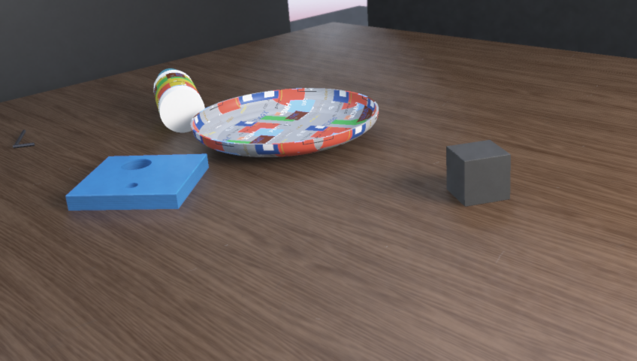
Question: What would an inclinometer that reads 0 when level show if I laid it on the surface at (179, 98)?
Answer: 90°

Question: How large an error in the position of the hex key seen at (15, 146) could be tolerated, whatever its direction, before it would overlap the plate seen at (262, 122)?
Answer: 16.2 centimetres

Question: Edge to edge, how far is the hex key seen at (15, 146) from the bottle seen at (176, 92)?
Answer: 12.2 centimetres

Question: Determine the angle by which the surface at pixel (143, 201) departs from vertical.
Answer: 0°

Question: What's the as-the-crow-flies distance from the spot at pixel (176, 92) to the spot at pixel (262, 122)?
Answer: 8.6 centimetres

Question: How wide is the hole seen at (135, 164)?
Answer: 2.6 centimetres

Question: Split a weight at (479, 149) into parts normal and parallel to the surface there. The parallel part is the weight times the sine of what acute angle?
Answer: 0°

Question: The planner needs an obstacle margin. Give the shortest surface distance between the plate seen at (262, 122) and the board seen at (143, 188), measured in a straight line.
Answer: 0.9 centimetres

